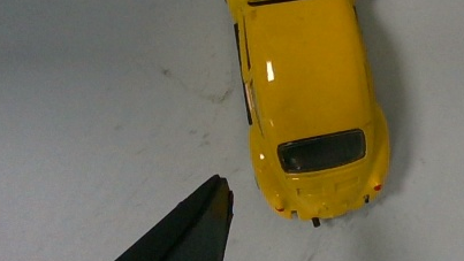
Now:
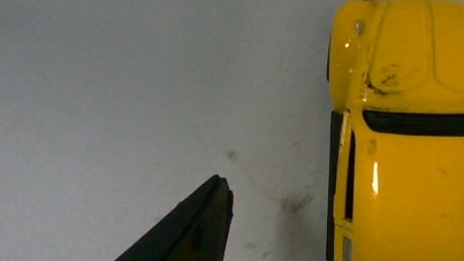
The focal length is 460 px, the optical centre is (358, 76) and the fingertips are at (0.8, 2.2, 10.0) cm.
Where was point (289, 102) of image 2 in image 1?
[202, 28]
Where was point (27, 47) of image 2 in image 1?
out of view
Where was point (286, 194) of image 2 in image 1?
[212, 92]
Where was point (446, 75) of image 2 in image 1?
out of view
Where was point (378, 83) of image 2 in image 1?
out of view
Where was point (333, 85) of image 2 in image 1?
[230, 5]
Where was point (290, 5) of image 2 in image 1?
out of view
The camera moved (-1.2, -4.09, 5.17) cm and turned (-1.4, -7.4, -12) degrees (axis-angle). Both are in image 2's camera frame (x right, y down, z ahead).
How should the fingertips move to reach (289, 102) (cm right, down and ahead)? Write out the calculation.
Same point in image 1: (202, 28)
Lens distortion: small
Corrected for the turn = (202, 28) rotated by (1.4, 7.4, 12) degrees = (279, -6)
Parallax in y = -6 − 102 = -108 px
Pixels from centre = -6 − 76 = -82 px
Depth = (focal length × move down − pixels from centre × move ahead) ÷ parallax = (460 × (-4.09) − (-82) × 5.17) ÷ (-108) = (-1881.4 − (-423.94)) ÷ (-108) = -1457.46 ÷ (-108) = 13.5 cm
Right of the camera = (x − centre x) × depth ÷ focal length = (289 − 358) × 13.5 ÷ 460 = -2.0 cm
Down from the camera = (y − centre y) × depth ÷ focal length = (102 − 76) × 13.5 ÷ 460 = 0.8 cm
From the fingertips = (right, down, depth) − fingertips = (-2.0, 0.8, 13.5) − (0.8, 2.2, 10.0) = (-2.8, -1.4, 3.5) cm
Would the fingertips close on that exact spot? no
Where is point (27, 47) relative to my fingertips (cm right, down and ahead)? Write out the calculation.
Same point in image 1: out of view, so can't triangulate
Depth by eye ≈ 13.1 cm
Right of the camera ≈ -9.6 cm
Down from the camera ≈ -0.8 cm
From the fingertips = (right, down, depth) − fingertips = (-9.6, -0.8, 13.1) − (0.8, 2.2, 10.0) = (-10.4, -3.0, 3.1) cm
Would the fingertips close on that exact spot? no
